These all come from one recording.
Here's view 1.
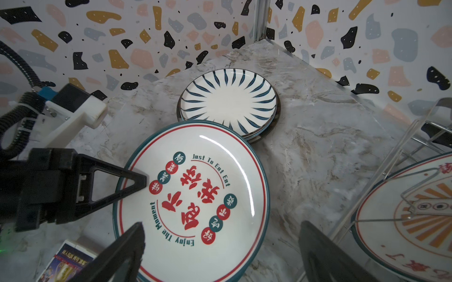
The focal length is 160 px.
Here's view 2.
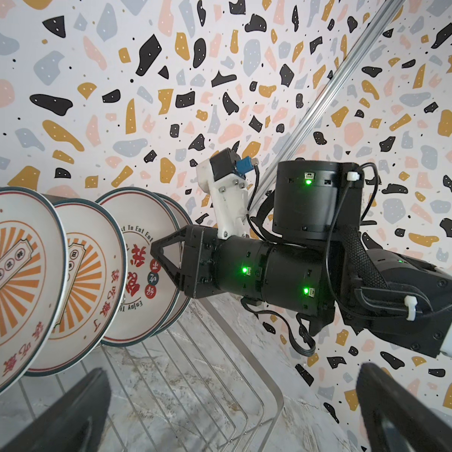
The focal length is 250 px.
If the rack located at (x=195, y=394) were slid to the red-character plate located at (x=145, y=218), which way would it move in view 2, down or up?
Up.

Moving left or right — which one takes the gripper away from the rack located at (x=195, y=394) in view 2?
Right.

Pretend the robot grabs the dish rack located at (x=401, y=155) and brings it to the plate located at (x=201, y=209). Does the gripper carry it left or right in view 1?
Left.

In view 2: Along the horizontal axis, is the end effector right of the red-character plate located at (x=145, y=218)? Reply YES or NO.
YES.

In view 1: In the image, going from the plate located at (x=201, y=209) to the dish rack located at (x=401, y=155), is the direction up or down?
Up.

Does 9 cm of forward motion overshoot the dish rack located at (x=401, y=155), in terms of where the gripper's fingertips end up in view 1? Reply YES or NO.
NO.

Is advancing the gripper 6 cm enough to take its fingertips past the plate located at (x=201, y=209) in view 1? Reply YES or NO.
NO.

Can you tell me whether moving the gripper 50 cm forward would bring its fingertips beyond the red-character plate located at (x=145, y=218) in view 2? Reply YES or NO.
YES.

